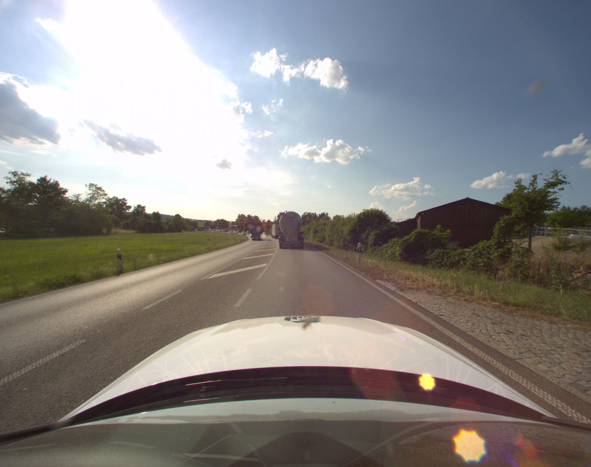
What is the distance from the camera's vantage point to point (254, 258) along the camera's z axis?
46.2ft

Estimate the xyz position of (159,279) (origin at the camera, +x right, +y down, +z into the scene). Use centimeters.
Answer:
(-495, 165, 781)

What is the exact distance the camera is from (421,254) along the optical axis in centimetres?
1069

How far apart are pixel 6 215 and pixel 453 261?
2867 inches

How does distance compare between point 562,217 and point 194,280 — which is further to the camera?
point 562,217

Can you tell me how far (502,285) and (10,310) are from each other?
1187 cm

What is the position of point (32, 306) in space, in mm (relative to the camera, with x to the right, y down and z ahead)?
(-5997, 1652, 4965)

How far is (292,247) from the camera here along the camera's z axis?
77.1 ft

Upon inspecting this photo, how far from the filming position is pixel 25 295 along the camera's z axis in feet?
19.9

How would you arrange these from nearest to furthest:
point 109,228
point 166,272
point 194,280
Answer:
point 194,280 → point 166,272 → point 109,228

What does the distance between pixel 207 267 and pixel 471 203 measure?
124 ft

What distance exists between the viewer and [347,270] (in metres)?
9.01

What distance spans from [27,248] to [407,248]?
3900cm

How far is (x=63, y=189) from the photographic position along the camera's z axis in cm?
5240

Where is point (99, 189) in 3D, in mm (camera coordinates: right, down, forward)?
(-54217, -11446, 59827)

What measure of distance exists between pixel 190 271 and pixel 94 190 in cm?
7265

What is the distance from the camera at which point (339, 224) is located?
859 inches

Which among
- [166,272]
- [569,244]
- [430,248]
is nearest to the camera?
[166,272]

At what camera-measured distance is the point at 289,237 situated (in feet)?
72.7

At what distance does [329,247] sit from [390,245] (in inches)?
379

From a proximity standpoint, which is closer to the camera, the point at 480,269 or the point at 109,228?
the point at 480,269

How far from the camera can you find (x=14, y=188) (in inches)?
1731

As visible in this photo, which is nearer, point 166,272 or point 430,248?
point 166,272
